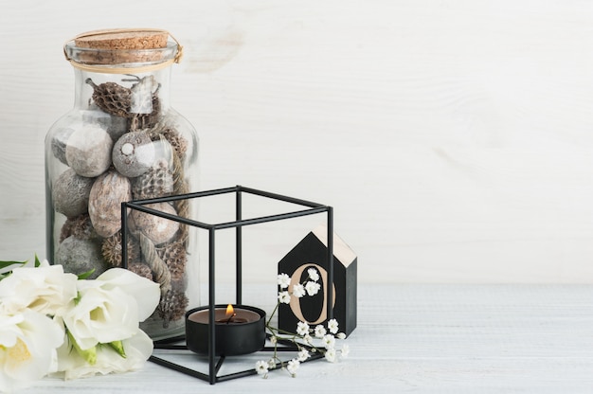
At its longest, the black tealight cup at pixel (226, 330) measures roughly 4.5 cm.
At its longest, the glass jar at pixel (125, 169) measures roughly 18.5 cm.
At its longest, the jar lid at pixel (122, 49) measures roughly 7.1 cm.
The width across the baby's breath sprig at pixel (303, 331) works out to 4.6 cm.
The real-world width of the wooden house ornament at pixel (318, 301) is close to 4.8 cm.
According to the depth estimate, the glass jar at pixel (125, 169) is 78.1 cm from the camera.
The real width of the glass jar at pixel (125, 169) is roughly 9.1 cm.
